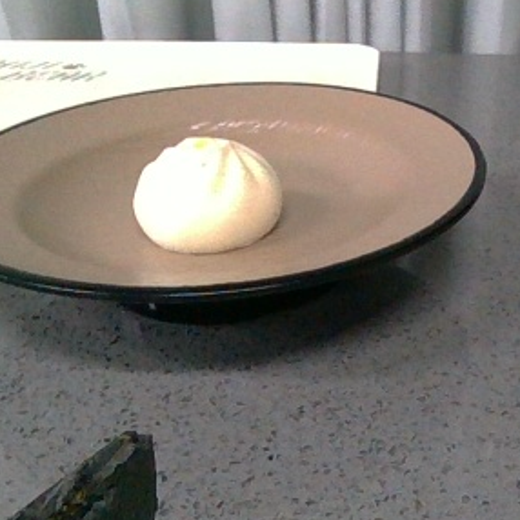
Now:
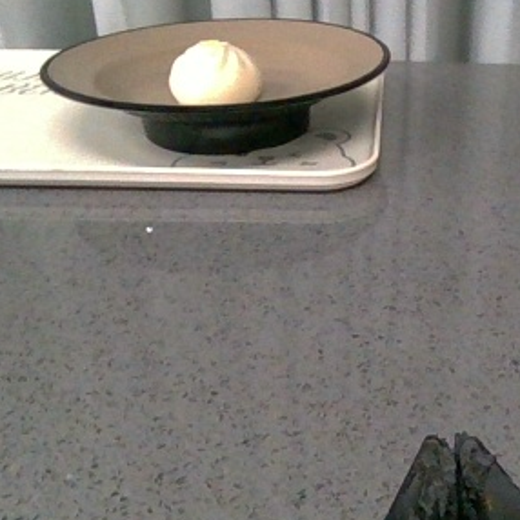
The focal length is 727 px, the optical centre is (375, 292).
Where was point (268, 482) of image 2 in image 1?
[268, 400]
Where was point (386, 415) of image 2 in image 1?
[380, 345]
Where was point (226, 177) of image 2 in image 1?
hidden
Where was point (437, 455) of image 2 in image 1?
on the gripper
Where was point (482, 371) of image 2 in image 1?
[471, 310]
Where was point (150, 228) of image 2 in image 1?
hidden
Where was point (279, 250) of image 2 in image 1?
hidden
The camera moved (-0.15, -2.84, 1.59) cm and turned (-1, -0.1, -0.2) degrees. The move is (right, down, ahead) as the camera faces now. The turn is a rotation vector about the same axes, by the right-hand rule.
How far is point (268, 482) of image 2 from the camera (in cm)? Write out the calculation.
In image 1: (268, 400)
Lens distortion: small
Without the rotation = (268, 400) rotated by (1, 0.1, 0.2) degrees = (269, 387)
Disparity in y = 387 - 482 = -95 px
Pixels from centre = 387 - 292 = 95 px
Depth = (focal length · move down - pixels from centre · move ahead) / disparity = (727 · (-2.84) - 95 · 1.59) / (-95) = (-2064.68 - 151.05) / (-95) = -2215.73 / (-95) = 23.3 cm
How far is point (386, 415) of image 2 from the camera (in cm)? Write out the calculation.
In image 1: (380, 345)
Lens distortion: small
Without the rotation = (380, 345) rotated by (1, 0.1, 0.2) degrees = (381, 332)
Disparity in y = 332 - 415 = -83 px
Pixels from centre = 332 - 292 = 40 px
Depth = (focal length · move down - pixels from centre · move ahead) / disparity = (727 · (-2.84) - 40 · 1.59) / (-83) = (-2064.68 - 63.6) / (-83) = -2128.28 / (-83) = 25.6 cm
